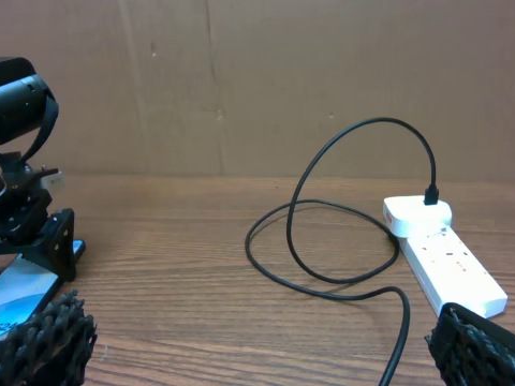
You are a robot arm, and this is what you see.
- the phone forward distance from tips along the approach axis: 0.219 m
